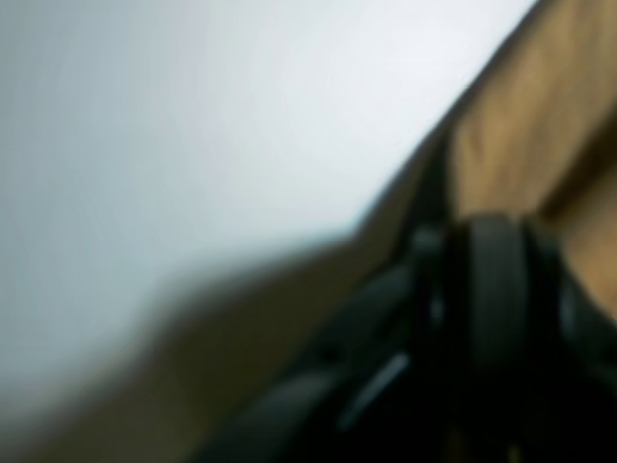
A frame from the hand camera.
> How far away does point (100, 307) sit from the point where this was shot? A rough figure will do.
Around 10 cm.
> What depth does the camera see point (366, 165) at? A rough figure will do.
Around 12 cm.
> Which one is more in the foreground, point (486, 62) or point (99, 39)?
Point (99, 39).
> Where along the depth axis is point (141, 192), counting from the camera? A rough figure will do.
Around 10 cm.
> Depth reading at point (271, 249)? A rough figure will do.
Around 11 cm.
